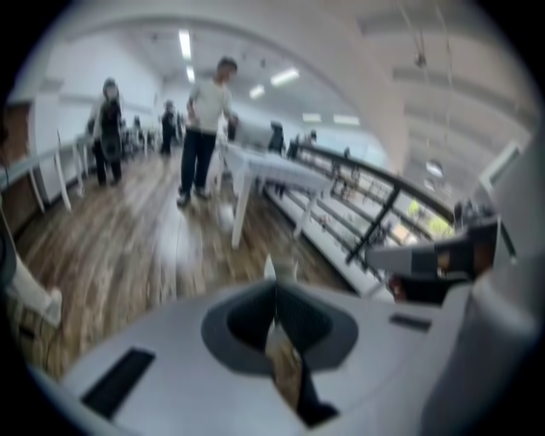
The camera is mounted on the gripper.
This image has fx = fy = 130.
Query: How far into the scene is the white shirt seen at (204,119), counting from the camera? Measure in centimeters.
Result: 114.5 cm
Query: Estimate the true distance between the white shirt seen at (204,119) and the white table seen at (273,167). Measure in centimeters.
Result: 116.8 cm
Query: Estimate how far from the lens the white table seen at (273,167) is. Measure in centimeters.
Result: 76.9 cm
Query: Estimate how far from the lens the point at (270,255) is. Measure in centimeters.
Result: 113.9 cm
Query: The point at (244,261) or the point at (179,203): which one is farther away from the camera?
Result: the point at (179,203)
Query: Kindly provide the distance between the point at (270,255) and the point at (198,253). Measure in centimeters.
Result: 60.8 cm
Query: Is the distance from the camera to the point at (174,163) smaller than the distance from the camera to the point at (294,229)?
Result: no
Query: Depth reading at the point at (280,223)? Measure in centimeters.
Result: 162.8 cm
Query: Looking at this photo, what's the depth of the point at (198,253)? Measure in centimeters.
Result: 91.5 cm
